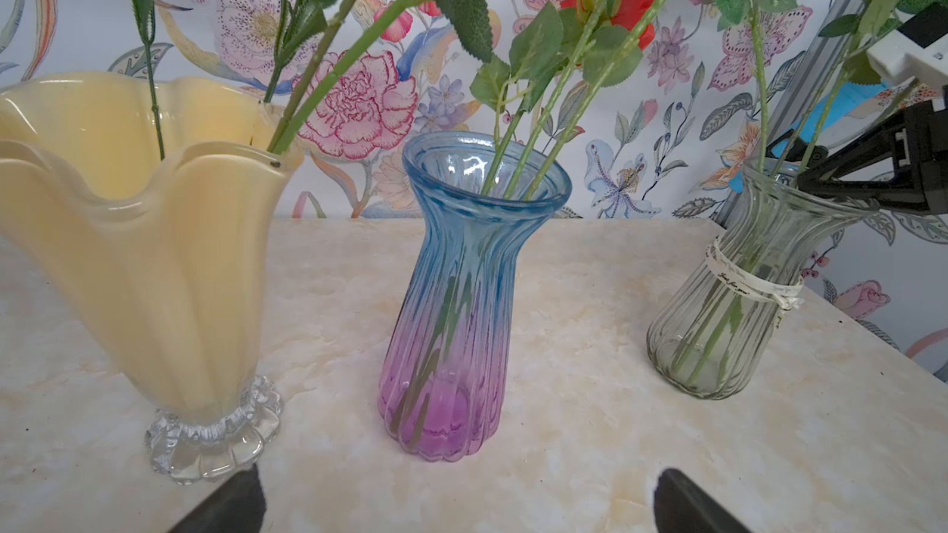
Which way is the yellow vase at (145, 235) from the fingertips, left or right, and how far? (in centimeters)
13 cm to the left.

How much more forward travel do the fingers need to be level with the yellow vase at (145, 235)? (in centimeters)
9 cm.

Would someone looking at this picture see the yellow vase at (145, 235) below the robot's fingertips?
No.

